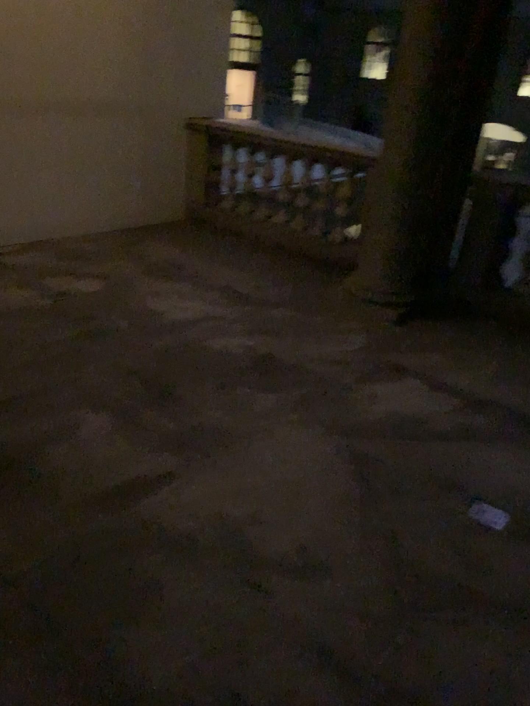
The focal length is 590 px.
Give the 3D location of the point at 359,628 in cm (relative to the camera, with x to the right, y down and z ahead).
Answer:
(29, 86, 177)

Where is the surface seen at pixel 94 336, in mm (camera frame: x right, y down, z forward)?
(-987, -51, 3396)

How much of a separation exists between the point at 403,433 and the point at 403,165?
1972mm

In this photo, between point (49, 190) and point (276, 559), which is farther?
point (49, 190)

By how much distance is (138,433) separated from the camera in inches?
101

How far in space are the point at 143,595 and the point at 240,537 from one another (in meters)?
0.41

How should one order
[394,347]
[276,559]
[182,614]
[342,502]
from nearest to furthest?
[182,614]
[276,559]
[342,502]
[394,347]

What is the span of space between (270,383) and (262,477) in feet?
2.65

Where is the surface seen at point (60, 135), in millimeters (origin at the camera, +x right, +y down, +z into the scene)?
(-1651, -1709, 4754)

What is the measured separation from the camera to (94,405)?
2.73 meters

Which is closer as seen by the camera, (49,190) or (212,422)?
(212,422)

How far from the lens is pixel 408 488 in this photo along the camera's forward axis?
8.00ft

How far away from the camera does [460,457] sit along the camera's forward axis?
8.81 ft

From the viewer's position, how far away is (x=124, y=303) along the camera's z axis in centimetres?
390

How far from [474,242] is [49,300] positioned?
3.12m

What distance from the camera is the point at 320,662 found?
1.66m

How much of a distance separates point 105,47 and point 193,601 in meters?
4.58

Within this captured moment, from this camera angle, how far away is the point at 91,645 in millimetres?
1628

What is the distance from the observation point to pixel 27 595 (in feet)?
5.77

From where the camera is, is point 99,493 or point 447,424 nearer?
point 99,493

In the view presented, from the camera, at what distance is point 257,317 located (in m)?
3.94

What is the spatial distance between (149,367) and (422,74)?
247 cm

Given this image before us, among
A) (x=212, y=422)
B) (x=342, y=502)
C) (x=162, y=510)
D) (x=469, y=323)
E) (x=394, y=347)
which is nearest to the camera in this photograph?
(x=162, y=510)
